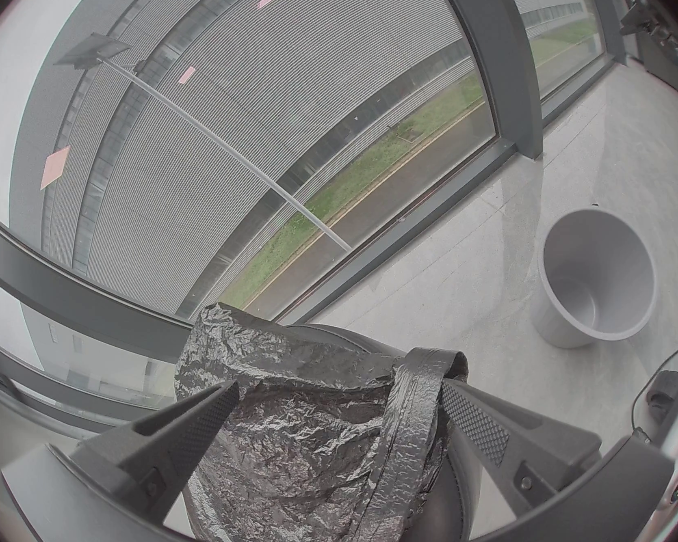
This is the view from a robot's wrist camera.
The camera is separated from point column 297, row 227 by 64.3 cm.
The distance between the lens and point column 516, row 297 is 43.7 cm.
Seen from the camera, point column 254, row 206 lies at a depth of 55.3 cm.
Ranking point column 159, row 175 and point column 228, row 229 by depth, the farther comes out as point column 228, row 229.
The actual distance between point column 254, row 206 and point column 297, row 227 is close to 14.7 cm.
Point column 410, row 130 sits 53.5 cm from the camera.
